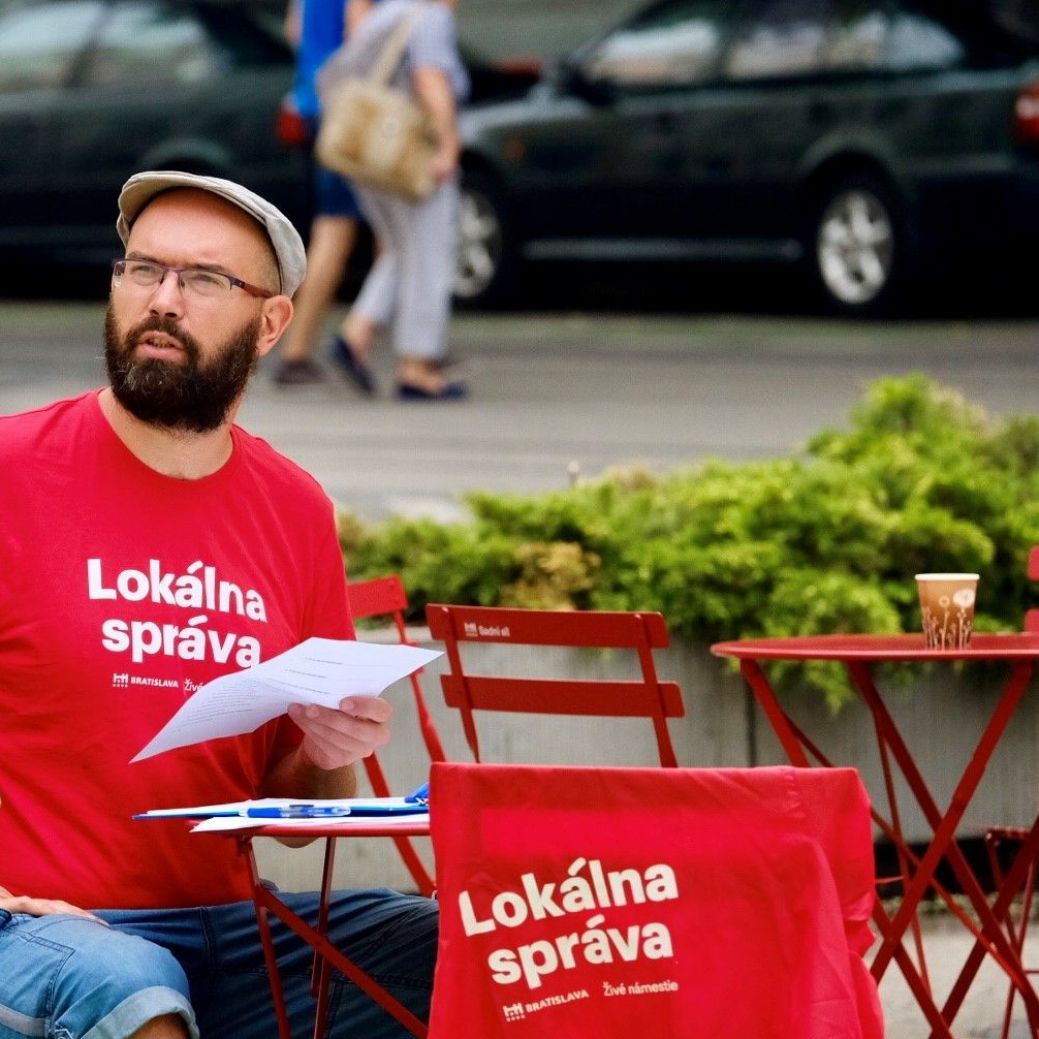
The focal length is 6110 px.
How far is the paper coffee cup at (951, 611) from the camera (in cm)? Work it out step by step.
Edge pixels: (947, 572), (947, 649)
Actual size across the view ≈ 10.4 cm
Size in the image = 649 − 572 = 77 px
Distance from the camera = focal length × actual size / size in the image = 6110 × 10.4 / 77 = 825.2 cm
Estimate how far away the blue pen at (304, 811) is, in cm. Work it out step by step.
Edge pixels: (245, 810), (351, 810)
Actual size across the view ≈ 11.9 cm
Size in the image = 351 − 245 = 106 px
Distance from the camera = focal length × actual size / size in the image = 6110 × 11.9 / 106 = 685.9 cm
